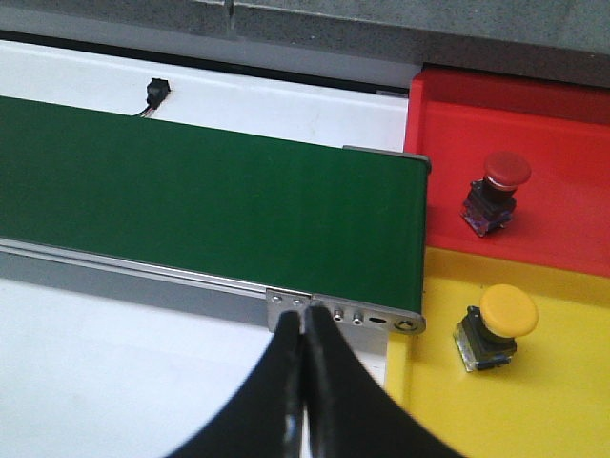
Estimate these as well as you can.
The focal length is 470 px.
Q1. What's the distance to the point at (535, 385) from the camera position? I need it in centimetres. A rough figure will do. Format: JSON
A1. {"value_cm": 36}

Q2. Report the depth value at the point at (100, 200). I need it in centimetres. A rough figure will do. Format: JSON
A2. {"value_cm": 38}

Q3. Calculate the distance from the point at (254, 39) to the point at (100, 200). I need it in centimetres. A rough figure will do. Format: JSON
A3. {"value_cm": 27}

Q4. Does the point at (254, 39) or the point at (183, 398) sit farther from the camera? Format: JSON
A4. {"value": "point at (254, 39)"}

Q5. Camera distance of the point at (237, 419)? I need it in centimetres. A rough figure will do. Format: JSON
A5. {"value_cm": 7}

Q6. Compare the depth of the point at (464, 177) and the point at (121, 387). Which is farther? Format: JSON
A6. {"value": "point at (464, 177)"}

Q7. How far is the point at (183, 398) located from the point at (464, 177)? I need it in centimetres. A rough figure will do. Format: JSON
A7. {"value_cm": 34}

